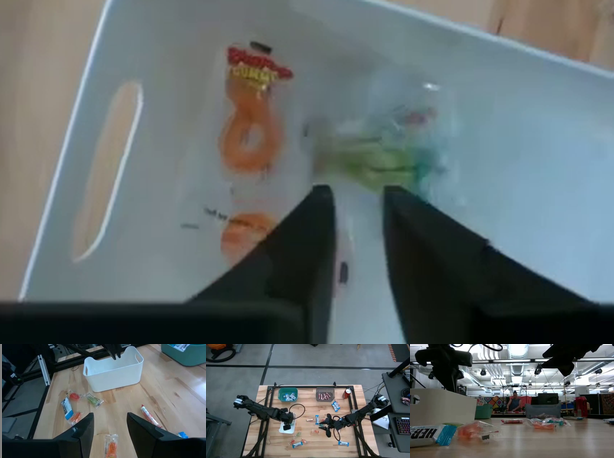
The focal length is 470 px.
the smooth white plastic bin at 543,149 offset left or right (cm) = 8.2 to the right
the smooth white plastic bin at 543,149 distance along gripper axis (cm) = 7.8
